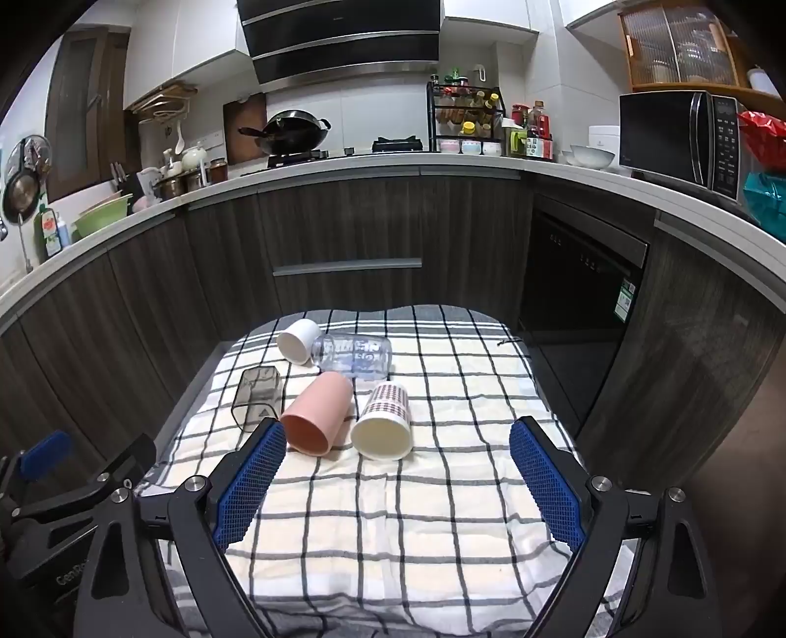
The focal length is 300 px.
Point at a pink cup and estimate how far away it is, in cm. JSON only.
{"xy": [312, 421], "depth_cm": 33.1}
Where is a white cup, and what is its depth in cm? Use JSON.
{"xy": [295, 339], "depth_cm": 50.0}
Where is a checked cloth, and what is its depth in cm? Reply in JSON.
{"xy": [437, 541], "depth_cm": 26.2}
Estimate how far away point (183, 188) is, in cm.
123.7
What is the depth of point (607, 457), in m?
0.544
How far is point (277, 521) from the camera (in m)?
0.279
